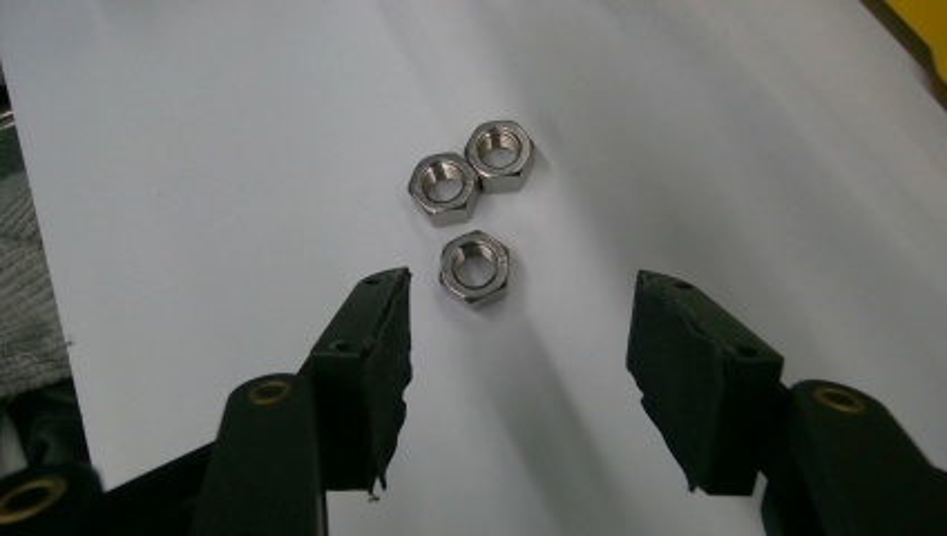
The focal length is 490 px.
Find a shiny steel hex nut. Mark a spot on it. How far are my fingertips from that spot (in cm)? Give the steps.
Where the fingertips would meet: pixel (511, 296), depth: about 11.2 cm
Shiny steel hex nut: pixel (474, 244), depth: about 15.8 cm
Forward = object depth - fingertip depth = 15.8 - 11.2 = 4.6 cm
Right of the fingertips: about -0.8 cm
Down from the fingertips: about -1.4 cm
Total distance = sqrt(forward^2 + right^2 + down^2) = sqrt(4.6^2 + (-0.8)^2 + (-1.4)^2) = 4.9 cm
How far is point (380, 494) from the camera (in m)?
0.14
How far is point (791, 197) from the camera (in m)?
0.16
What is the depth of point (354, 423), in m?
0.07
